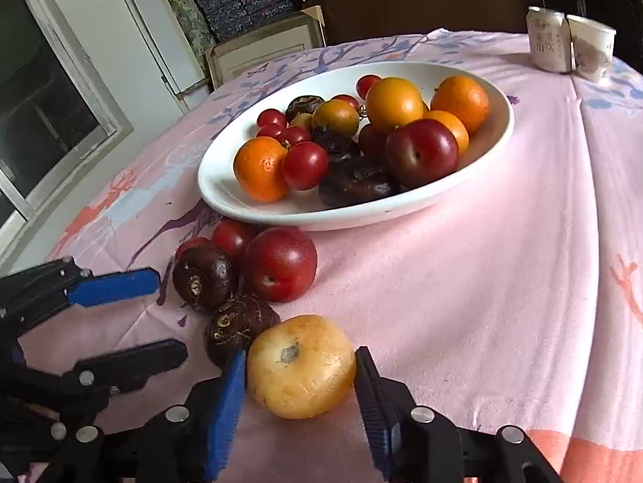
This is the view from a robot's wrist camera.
In a depth visualization where nearer surfaces are drawn brighter, which would appear darker, the orange @ column 258, row 160 or the pale yellow fruit @ column 303, row 360?
[A] the pale yellow fruit [B] the orange

[B] the orange

Consider two claims. First: the pale yellow fruit @ column 303, row 360 is farther from the lens than the orange @ column 258, row 160. Second: the orange @ column 258, row 160 is farther from the lens than the pale yellow fruit @ column 303, row 360. Which one is wrong, the first claim or the second claim?
[A] the second claim [B] the first claim

[B] the first claim

